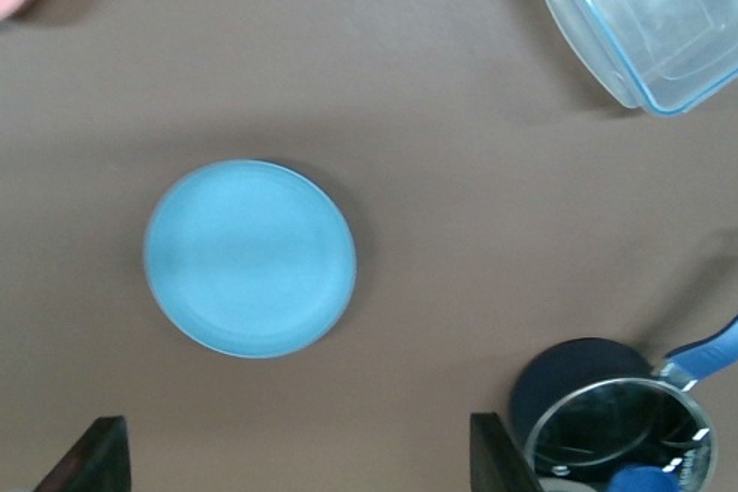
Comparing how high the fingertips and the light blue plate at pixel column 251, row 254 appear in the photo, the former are lower.
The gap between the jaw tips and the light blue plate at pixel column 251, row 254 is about 41.7 cm.
